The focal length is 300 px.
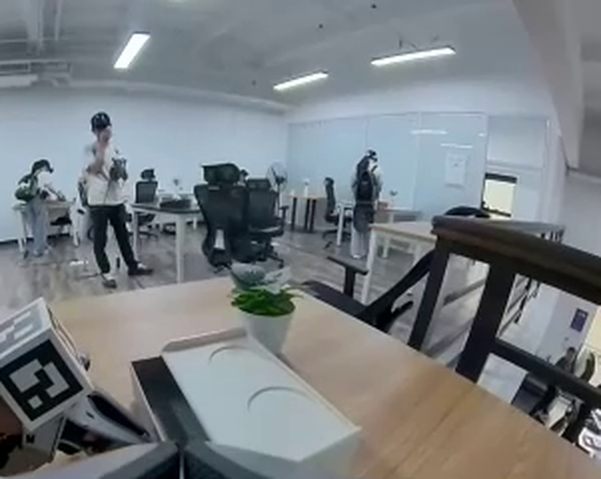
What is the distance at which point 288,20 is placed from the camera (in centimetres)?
448.3

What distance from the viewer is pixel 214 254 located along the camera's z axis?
2.499 metres

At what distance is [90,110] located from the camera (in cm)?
421.0

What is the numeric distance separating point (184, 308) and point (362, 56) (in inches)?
244.72

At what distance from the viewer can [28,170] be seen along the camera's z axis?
3563 mm

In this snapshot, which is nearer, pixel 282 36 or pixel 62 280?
pixel 62 280

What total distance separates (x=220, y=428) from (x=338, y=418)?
13.0 centimetres

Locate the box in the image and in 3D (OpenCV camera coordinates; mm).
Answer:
(250,396), at (-49, 182, 323)

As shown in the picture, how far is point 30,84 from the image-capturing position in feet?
11.301

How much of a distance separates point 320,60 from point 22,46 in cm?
527.9

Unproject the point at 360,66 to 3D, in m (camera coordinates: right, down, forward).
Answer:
(1.272, -3.207, 5.740)

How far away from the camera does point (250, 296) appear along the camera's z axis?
0.491 m

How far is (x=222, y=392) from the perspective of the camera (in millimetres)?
319

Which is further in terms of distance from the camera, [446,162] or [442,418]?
[446,162]

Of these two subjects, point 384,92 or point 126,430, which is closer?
point 126,430

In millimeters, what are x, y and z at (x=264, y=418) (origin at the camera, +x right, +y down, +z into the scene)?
(-28, 190, 293)

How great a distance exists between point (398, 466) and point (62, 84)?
237.39 inches

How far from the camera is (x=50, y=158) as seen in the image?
12.491ft
